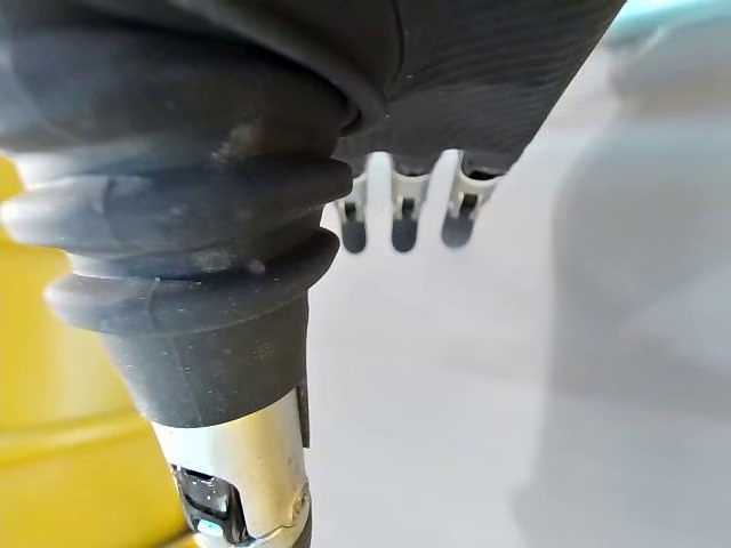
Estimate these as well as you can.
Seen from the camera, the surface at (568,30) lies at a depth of 58 millimeters.
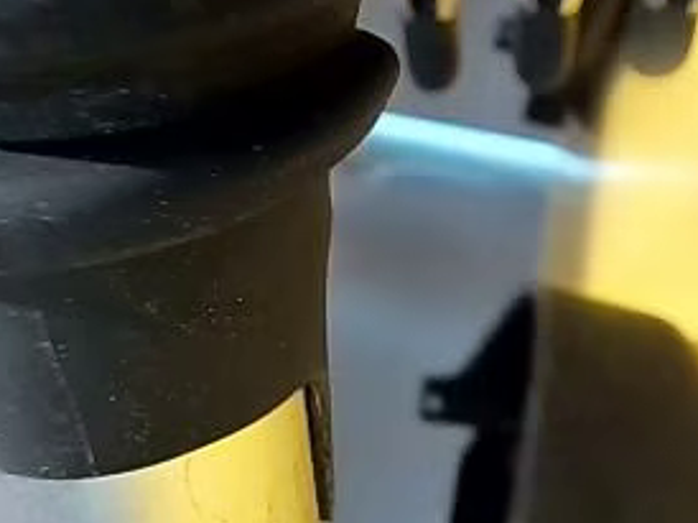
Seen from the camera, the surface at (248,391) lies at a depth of 87 millimeters.
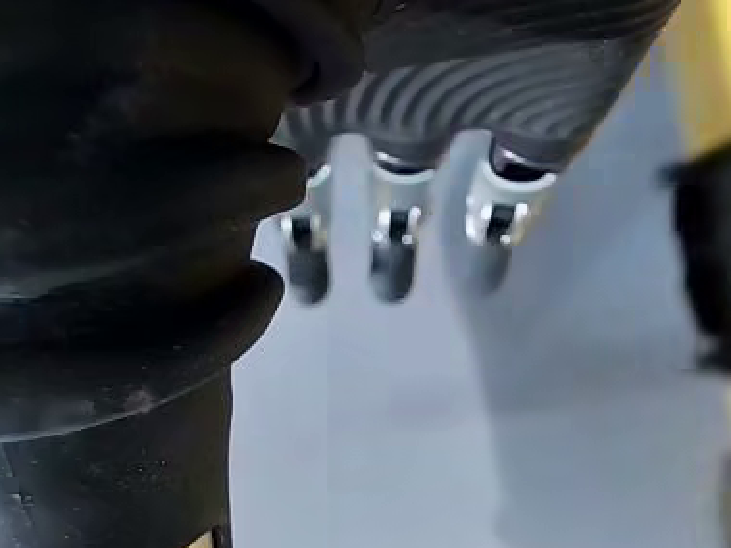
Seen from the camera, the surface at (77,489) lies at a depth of 69 millimeters.
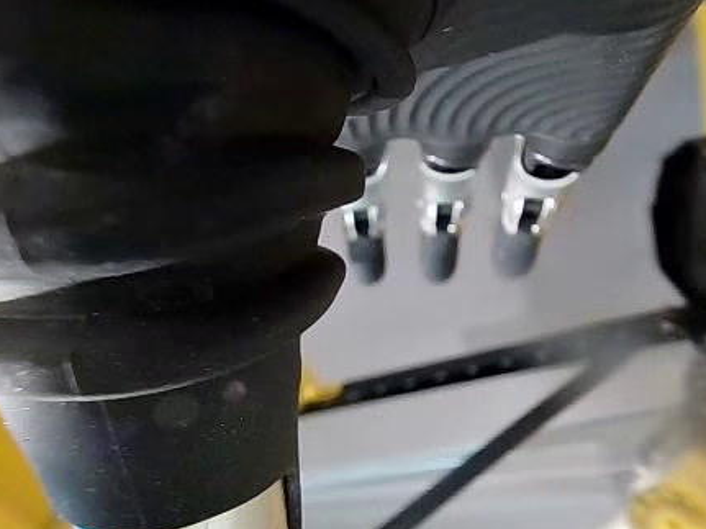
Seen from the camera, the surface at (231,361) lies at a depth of 66 millimeters.
